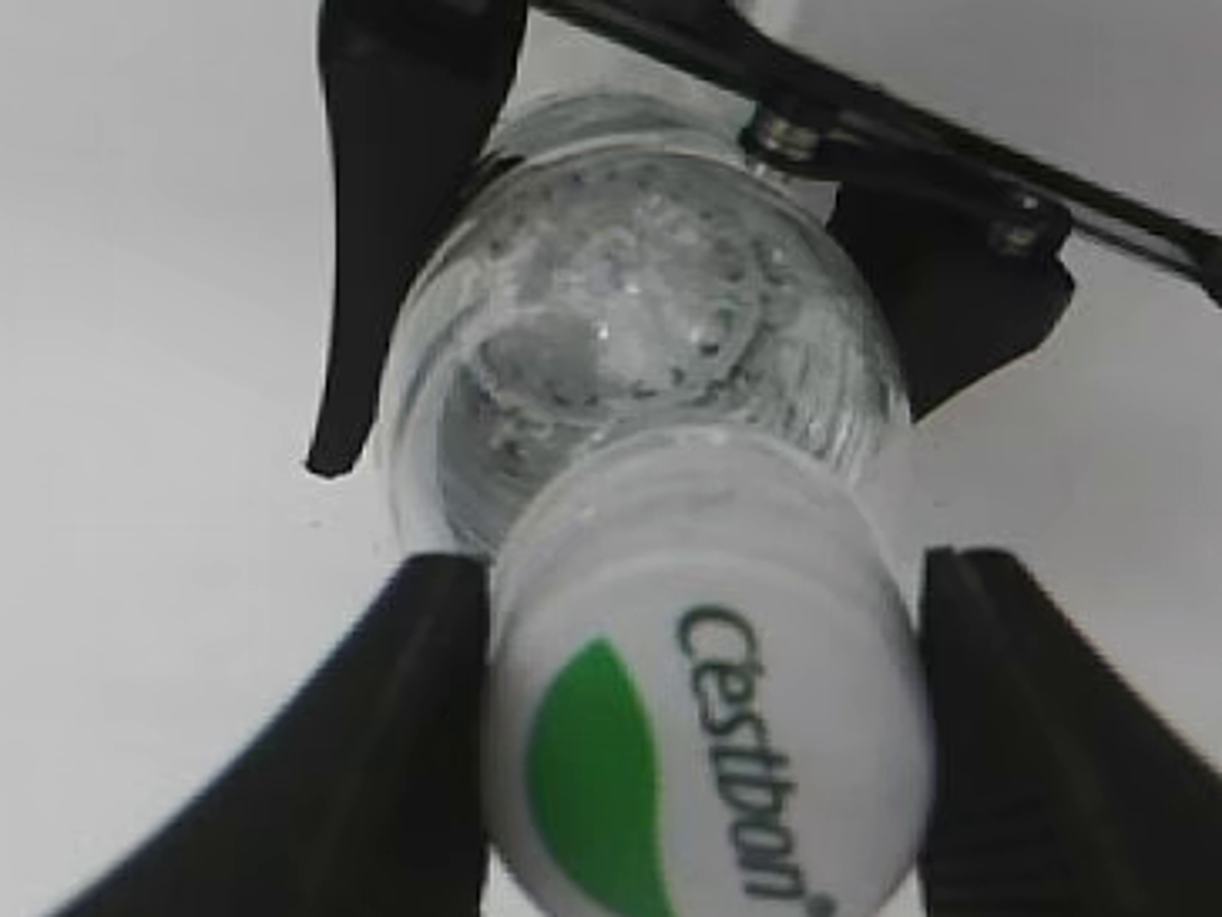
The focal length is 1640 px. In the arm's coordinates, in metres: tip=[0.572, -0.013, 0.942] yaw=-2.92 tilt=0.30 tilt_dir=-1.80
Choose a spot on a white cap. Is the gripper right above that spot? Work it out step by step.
White cap: at (706, 733)
Spot straight below the gripper: (711, 680)
Gap right in the image ≈ -0.003 m
Gap up in the image ≈ 0.002 m
Image right, in the arm's axes = (cos(yaw), sin(yaw)) = (cos(-2.92), sin(-2.92)) = (-0.976, -0.220)
Image up, in the arm's axes = (-sin(yaw), cos(yaw)) = (0.220, -0.976)
Move = gap right × image right + gap up × image up = -0.003 × (-0.976, -0.220) + 0.002 × (0.220, -0.976) = (0.003, -0.001) m
New position = tip + move = (0.572, -0.013) + (0.003, -0.001) = (0.575, -0.014) m
Distance to move = √(0.003² + (-0.001)²) = 0.003 m
Lined up (within 0.02 m)? 0.003 < 0.02, so yes
